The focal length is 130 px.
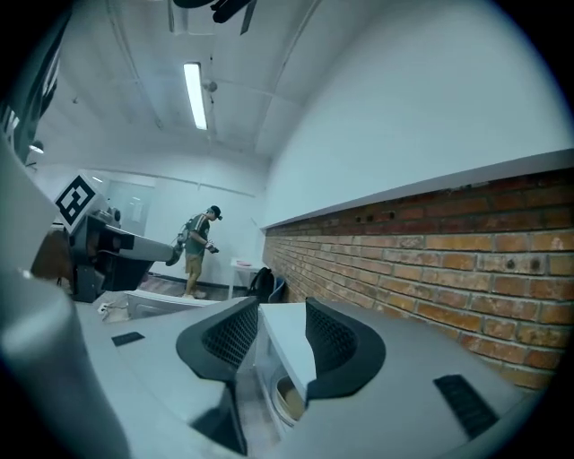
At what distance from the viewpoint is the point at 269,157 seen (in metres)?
2.988

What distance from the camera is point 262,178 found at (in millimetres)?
2957

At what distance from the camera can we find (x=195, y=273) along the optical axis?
1.883 meters

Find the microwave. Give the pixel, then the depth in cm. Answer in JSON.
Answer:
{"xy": [288, 337], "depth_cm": 22.7}

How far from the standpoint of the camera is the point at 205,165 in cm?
253.7

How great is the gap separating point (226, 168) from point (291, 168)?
1.952 meters

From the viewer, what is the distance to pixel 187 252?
1869 mm

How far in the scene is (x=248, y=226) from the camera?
110.99 inches

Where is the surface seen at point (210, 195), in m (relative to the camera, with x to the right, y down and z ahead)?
(-1.583, -0.721, 2.579)

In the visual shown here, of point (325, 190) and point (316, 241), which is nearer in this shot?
point (325, 190)

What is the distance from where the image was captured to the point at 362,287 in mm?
582

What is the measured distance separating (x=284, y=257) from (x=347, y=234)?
97.1 cm

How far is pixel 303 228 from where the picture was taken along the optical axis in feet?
4.249

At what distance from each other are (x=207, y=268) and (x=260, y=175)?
2330 millimetres

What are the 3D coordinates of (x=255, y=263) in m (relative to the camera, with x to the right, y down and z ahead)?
(-0.548, 0.587, 2.341)

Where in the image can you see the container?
(288, 398)

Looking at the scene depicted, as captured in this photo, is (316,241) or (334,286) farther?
(316,241)

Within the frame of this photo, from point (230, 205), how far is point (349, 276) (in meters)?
2.649

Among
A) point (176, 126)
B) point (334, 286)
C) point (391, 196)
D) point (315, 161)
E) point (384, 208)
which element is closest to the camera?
point (391, 196)
